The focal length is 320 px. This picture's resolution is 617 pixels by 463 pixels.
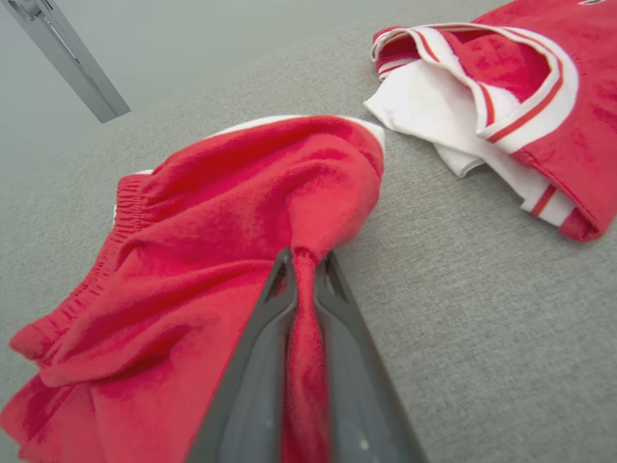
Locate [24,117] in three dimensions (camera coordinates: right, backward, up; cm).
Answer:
(-58.0, -60.0, 23.3)

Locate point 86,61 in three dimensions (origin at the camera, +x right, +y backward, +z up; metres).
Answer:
(-0.421, -0.567, 0.323)

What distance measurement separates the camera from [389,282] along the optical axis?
14.6cm

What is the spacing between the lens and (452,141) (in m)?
0.170

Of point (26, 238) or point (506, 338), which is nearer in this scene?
point (506, 338)

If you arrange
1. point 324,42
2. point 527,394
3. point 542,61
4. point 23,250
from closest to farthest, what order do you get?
point 527,394
point 542,61
point 23,250
point 324,42

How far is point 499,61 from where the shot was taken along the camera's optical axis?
0.187 meters

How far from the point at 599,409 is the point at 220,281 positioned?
13.9cm

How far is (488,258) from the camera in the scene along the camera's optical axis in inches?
5.62

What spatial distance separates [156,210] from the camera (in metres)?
0.138

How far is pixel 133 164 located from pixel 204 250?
178mm

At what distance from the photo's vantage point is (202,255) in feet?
0.425

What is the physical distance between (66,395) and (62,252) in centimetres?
11.2

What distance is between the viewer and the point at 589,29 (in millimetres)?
179

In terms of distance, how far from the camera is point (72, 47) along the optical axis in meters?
0.546

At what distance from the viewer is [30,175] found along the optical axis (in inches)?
12.24

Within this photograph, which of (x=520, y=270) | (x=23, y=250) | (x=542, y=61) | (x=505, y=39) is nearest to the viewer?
(x=520, y=270)

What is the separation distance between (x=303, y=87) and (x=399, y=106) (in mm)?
103

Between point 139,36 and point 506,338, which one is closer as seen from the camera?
point 506,338

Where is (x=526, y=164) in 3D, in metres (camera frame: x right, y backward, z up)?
(0.093, -0.138, 0.028)

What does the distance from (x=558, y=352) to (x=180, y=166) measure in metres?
0.163

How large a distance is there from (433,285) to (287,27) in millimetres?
650

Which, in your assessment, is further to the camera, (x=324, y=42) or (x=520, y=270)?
(x=324, y=42)
